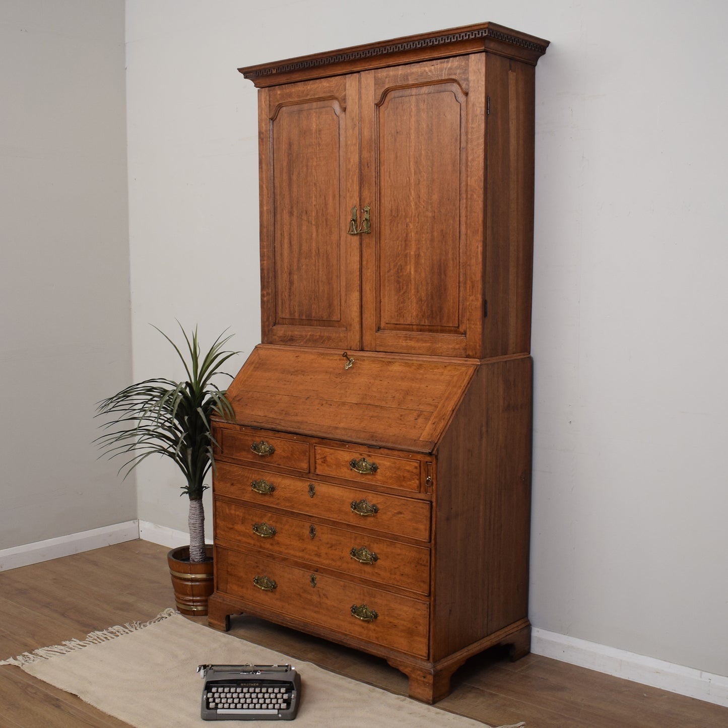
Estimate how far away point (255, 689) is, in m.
2.62
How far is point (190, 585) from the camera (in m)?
3.43
